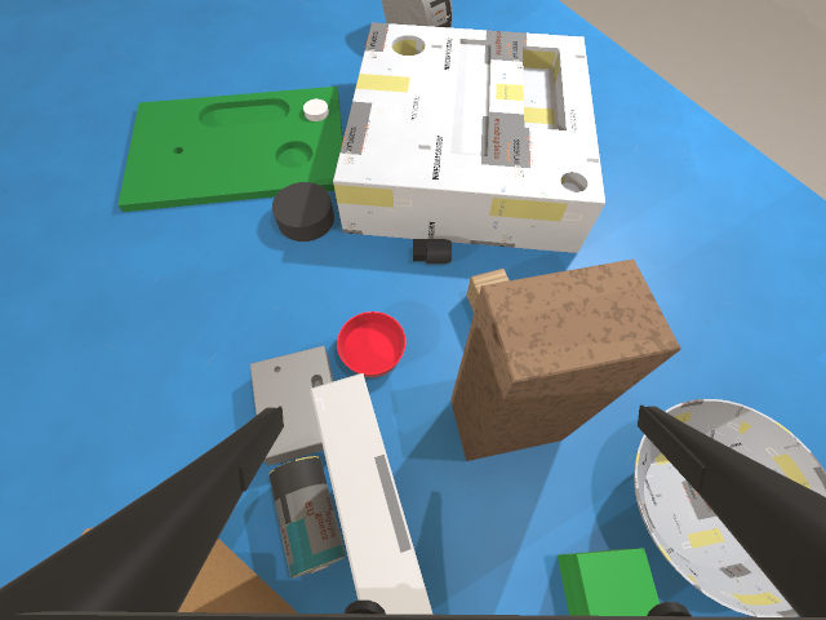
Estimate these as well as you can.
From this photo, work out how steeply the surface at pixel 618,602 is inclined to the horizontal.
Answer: Around 0 degrees
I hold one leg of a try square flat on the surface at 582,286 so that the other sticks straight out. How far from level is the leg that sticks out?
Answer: Around 90 degrees
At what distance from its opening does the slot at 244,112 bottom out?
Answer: Around 0.007 meters
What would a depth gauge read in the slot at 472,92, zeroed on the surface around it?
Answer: Around 0.005 meters
